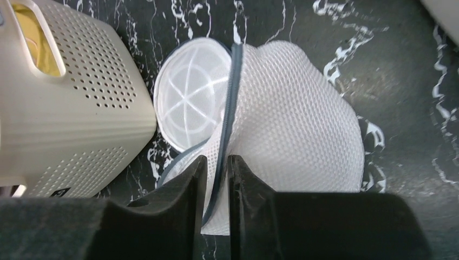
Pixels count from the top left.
Seen from the wrist camera, the dark label near (63,190) is offset from the fingertips by 23 cm to the left.
Projected onto the approach axis, the distance from the fingertips to the dark label near (63,190) comes to 7 cm.
